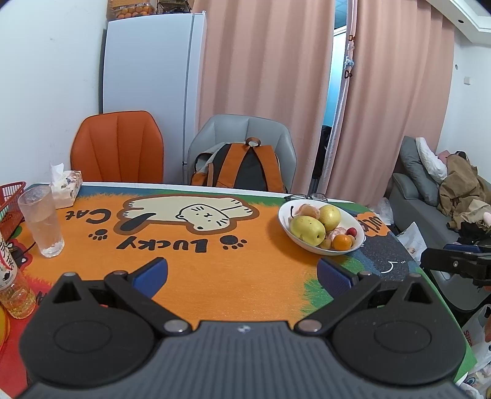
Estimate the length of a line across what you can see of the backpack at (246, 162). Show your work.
Real span ≈ 34.6 cm
Opposite edges: (196, 158), (279, 165)
Apparent span = √((279 - 196)² + (165 - 158)²) = 83 px
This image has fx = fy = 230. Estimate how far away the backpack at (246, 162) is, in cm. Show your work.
Distance from the camera = focal length × real span / apparent span = 230 × 34.6 / 83 = 95.9 cm
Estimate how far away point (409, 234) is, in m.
1.47
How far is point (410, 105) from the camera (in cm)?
155.3
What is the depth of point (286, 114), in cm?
157.5
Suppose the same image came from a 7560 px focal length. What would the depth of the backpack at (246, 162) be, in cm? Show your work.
Distance from the camera = focal length × real span / apparent span = 7560 × 34.6 / 83 = 3151.5 cm
